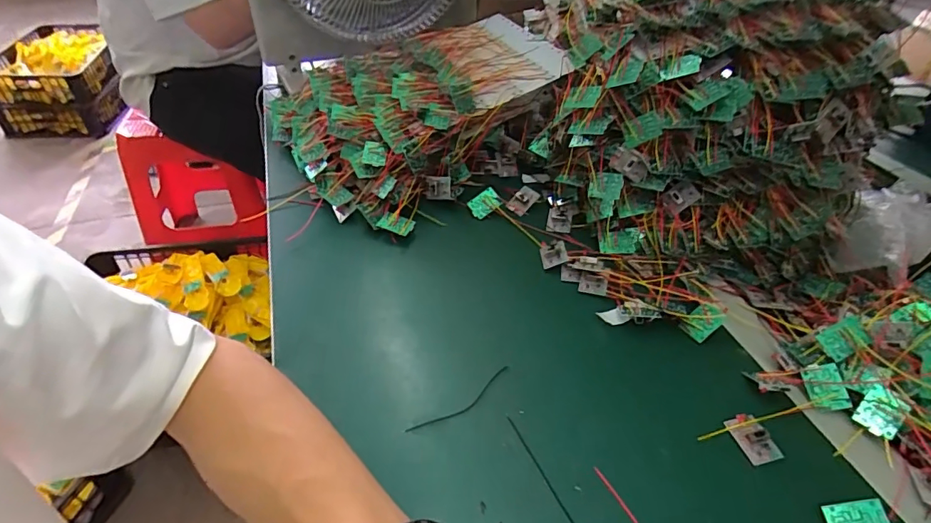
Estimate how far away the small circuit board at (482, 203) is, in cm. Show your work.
Opposite edges: (471, 213), (497, 194)
Physical size ≈ 3.8 cm
Size in the image = √((497 − 471)² + (213 − 194)²) = 32 px
Focal length ≈ 480 px
Distance from the camera = focal length × physical size ÷ size in the image = 480 × 3.8 ÷ 32 = 57.0 cm
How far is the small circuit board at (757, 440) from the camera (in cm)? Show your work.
Opposite edges: (737, 414), (770, 462)
Physical size ≈ 4.4 cm
Size in the image = √((770 − 737)² + (462 − 414)²) = 58 px
Distance from the camera = focal length × physical size ÷ size in the image = 480 × 4.4 ÷ 58 = 36.4 cm
